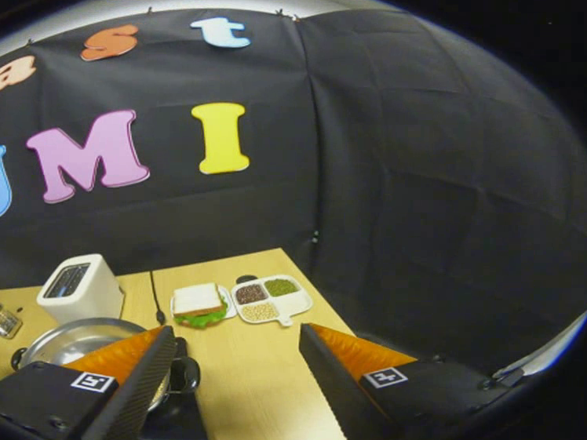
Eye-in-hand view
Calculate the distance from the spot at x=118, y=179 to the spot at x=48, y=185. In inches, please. They're about 11.1 inches apart.
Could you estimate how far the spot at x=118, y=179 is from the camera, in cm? Roughly 57.6 centimetres from the viewpoint.
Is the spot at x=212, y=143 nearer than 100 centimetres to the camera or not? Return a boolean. true
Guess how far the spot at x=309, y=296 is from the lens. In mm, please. It's roughly 460 millimetres from the lens.
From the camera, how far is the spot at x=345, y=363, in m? It's about 0.089 metres away.
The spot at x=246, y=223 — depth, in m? Maybe 0.852 metres.
